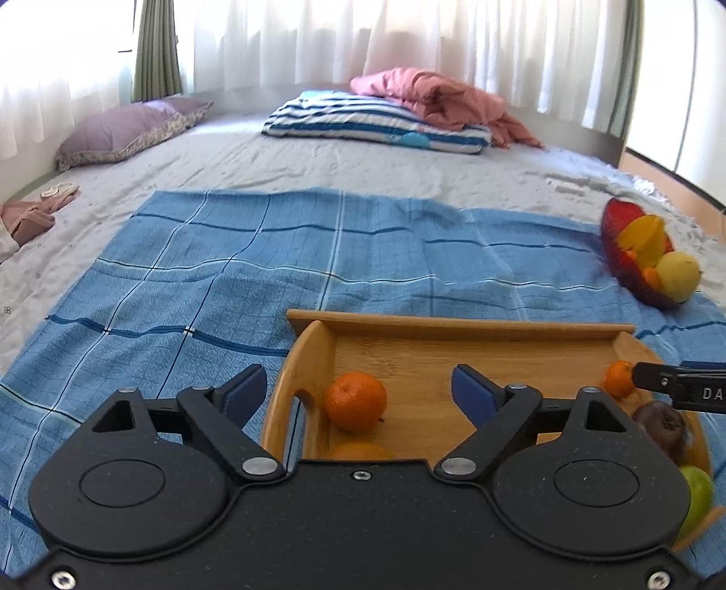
depth at the spot at (464, 295) - 34.1 centimeters
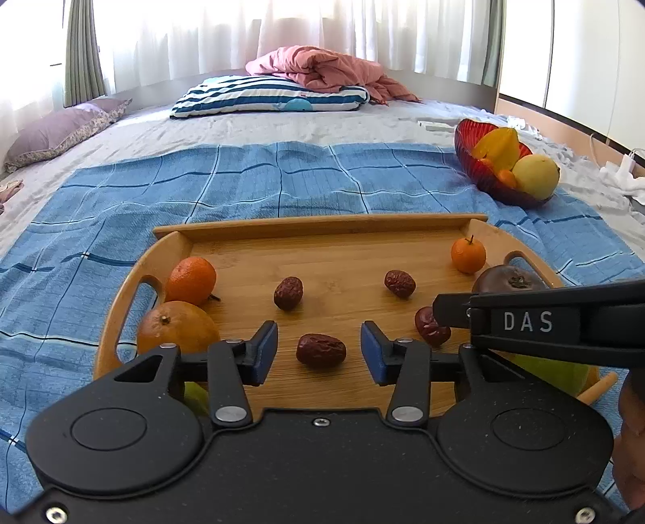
depth at the spot at (231, 130) - 71.7 centimeters
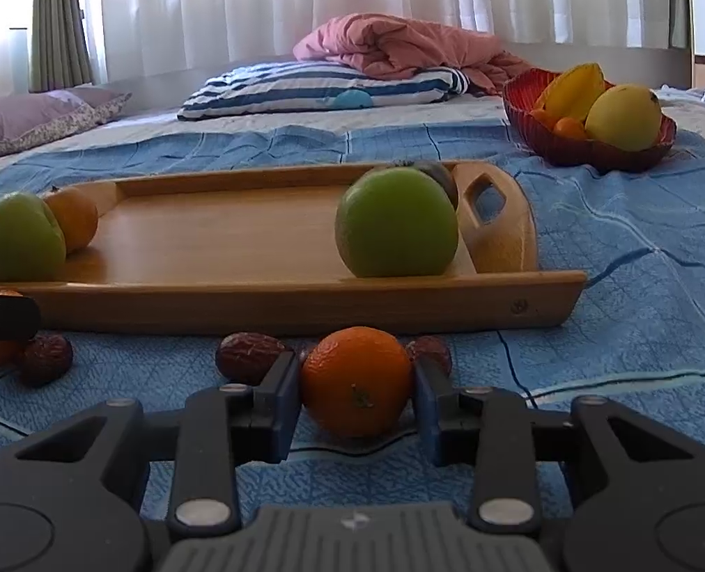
depth at the spot at (443, 415) - 9.6 centimeters
